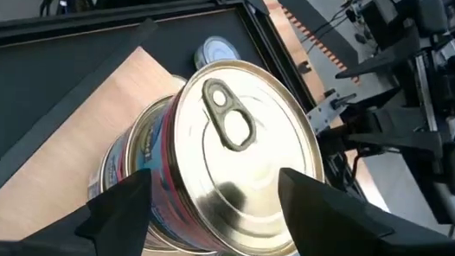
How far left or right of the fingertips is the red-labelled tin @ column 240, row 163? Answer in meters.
right by 0.013 meters

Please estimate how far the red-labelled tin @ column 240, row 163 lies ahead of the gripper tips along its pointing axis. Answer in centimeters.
~1.2 centimeters

